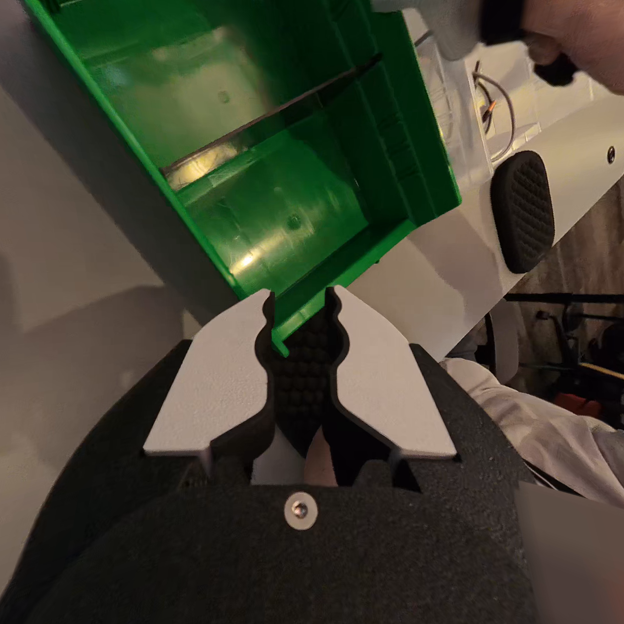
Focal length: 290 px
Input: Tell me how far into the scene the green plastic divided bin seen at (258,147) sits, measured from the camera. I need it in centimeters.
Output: I'd say 26.5cm.
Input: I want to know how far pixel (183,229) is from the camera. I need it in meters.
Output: Close to 0.245m.
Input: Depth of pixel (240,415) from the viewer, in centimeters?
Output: Looks like 6.9cm.
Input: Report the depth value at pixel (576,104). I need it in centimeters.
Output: It's about 50.7cm away.
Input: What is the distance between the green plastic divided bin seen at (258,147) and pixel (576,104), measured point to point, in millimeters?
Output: About 599mm.
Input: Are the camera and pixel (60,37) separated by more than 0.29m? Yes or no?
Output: no
